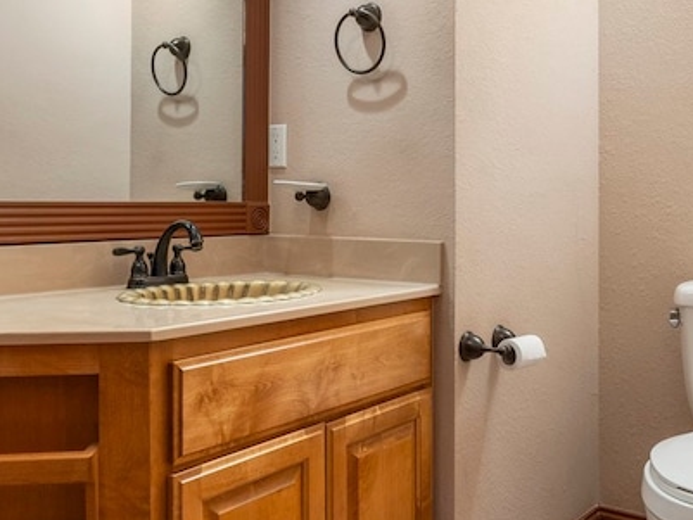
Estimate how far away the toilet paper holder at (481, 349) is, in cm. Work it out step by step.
Endpoints: (457, 351), (514, 351)
Actual size ≈ 13.2 cm
Size in pixels = 514 - 457 = 57 px
Focal length ≈ 800 px
Distance = focal length * actual size / size in pixels = 800 * 13.2 / 57 = 185.3 cm
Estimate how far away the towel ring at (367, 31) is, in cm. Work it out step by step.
Endpoints: (361, 4), (361, 77)
Actual size ≈ 17.8 cm
Size in pixels = 77 - 4 = 73 px
Distance = focal length * actual size / size in pixels = 800 * 17.8 / 73 = 195.1 cm
